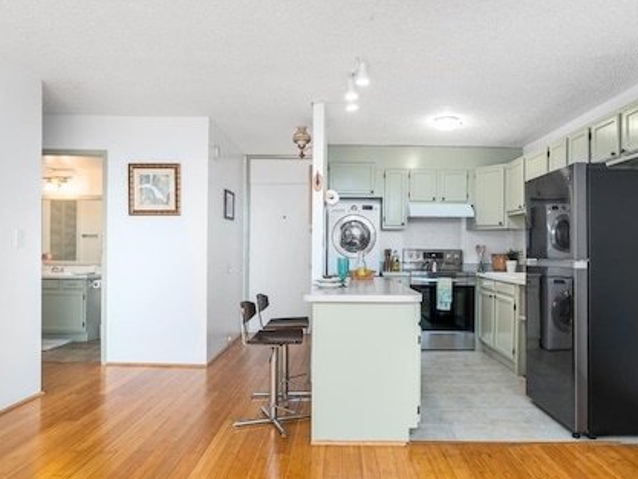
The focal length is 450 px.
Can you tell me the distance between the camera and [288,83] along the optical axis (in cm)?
344

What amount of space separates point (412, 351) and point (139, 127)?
11.3 feet

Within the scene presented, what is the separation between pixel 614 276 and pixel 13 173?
13.6 feet

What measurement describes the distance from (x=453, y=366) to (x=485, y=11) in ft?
10.6

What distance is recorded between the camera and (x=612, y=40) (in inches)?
104

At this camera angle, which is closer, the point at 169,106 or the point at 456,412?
the point at 456,412

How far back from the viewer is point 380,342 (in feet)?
8.62

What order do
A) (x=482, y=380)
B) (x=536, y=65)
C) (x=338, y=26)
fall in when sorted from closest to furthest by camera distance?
(x=338, y=26) < (x=536, y=65) < (x=482, y=380)

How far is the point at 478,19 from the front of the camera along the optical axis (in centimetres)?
243

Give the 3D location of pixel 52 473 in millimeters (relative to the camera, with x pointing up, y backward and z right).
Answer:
(-1210, -2345, -1366)

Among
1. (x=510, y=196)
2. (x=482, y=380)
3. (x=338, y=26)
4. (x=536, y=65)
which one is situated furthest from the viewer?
(x=510, y=196)

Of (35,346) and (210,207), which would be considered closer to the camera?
(35,346)

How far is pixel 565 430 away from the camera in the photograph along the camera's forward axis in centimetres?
281

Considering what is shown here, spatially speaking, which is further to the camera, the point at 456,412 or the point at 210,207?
the point at 210,207

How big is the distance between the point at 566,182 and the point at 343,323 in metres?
1.70

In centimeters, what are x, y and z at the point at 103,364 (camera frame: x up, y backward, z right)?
(-124, -447, -211)

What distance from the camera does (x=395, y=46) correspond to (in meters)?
2.77

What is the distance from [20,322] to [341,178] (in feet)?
11.4

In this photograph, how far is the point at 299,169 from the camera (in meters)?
6.06

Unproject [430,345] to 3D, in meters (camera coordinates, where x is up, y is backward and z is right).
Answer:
(-1.20, -4.97, 1.28)

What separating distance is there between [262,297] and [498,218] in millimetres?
3087

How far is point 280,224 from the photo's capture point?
6.07 m

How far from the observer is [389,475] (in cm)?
227
